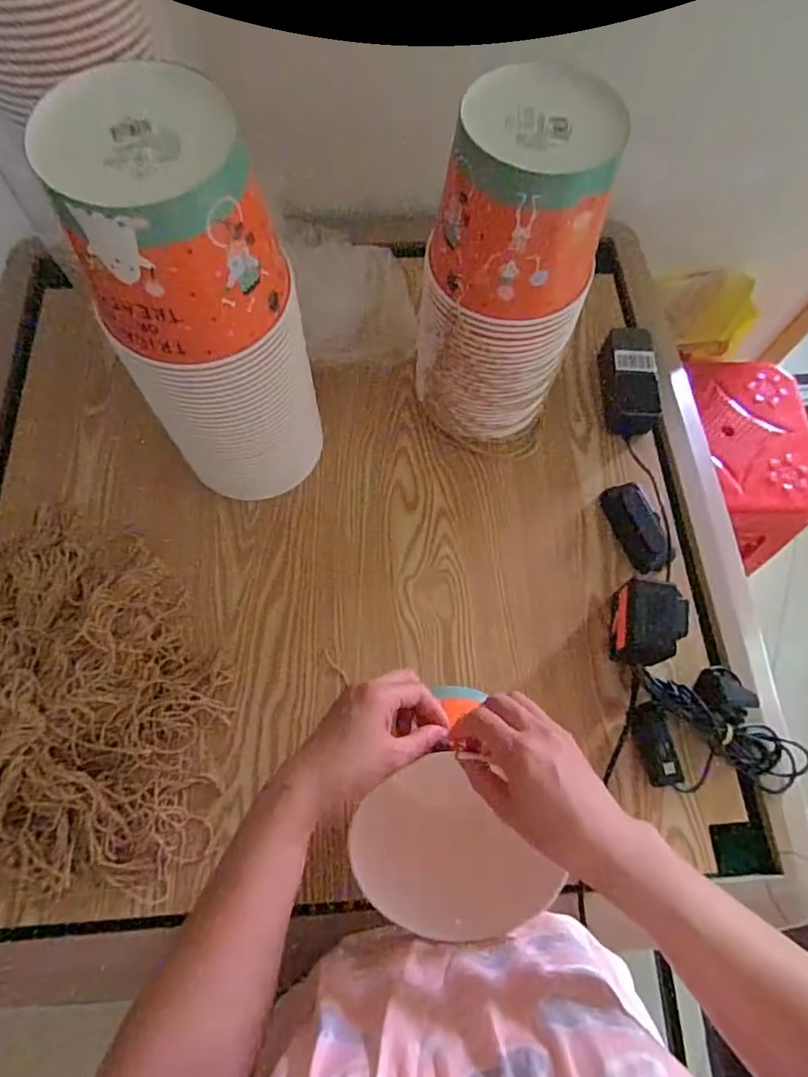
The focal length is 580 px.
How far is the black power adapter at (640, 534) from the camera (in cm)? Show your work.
Endpoints: (617, 485), (658, 573)
Real span ≈ 11.2 cm
Span in the image = sqrt((658 - 617)^2 + (573 - 485)^2) = 97 px
Distance from the camera = focal length * real span / span in the image = 580 * 11.2 / 97 = 67.0 cm
